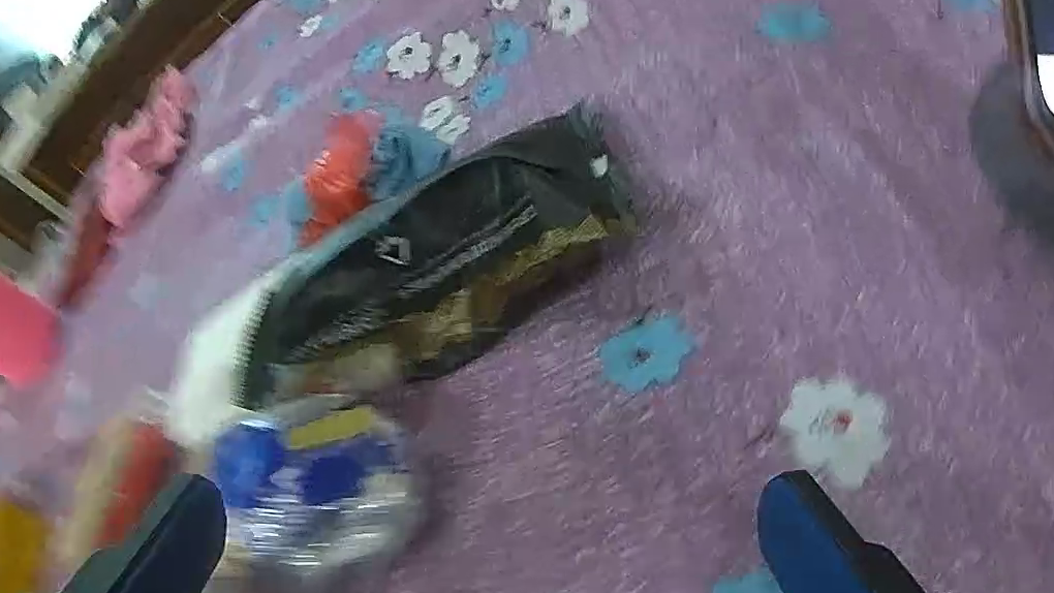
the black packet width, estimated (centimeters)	5.1
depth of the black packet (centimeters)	17.7
